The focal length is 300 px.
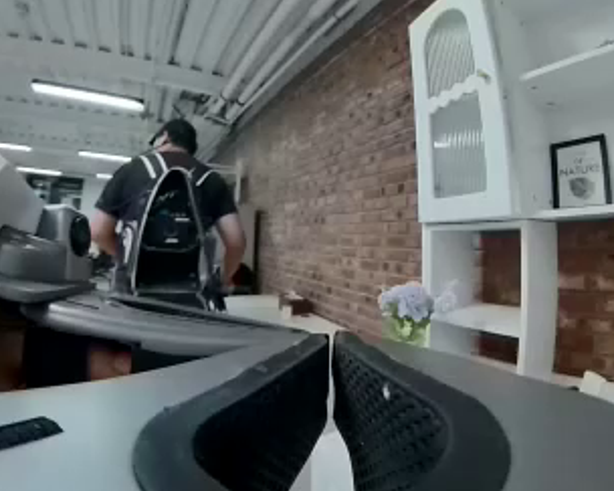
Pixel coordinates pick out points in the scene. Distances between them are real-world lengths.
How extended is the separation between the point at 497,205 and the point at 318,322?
4.224ft

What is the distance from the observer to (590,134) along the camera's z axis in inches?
22.10

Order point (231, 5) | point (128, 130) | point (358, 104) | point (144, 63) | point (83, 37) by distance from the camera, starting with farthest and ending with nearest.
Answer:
point (128, 130)
point (144, 63)
point (83, 37)
point (231, 5)
point (358, 104)

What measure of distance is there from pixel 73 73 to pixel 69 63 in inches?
15.75

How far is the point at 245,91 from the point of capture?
2.47 m

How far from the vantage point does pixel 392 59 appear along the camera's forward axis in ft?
4.20

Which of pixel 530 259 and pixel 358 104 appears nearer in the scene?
pixel 530 259

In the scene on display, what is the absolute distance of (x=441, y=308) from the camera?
62.4cm

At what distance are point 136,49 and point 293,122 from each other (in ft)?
5.82

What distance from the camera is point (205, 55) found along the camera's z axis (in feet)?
8.04

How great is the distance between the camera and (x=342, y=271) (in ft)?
5.45

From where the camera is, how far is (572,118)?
0.59 m

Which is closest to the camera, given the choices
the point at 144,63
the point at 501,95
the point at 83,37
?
the point at 501,95

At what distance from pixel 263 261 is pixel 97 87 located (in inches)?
109.15

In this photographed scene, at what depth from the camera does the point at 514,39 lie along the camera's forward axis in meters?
0.58

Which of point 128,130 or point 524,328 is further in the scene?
point 128,130

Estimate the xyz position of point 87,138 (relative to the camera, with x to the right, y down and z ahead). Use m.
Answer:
(-3.010, -1.326, 3.476)

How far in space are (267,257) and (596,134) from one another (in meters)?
2.31

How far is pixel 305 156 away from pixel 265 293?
3.946 feet

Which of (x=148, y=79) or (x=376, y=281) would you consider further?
(x=148, y=79)

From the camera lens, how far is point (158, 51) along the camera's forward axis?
2.29 meters

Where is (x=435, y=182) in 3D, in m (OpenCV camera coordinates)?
(0.342, -0.159, 0.753)

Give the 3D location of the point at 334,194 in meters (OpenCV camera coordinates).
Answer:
(0.158, -0.289, 1.732)
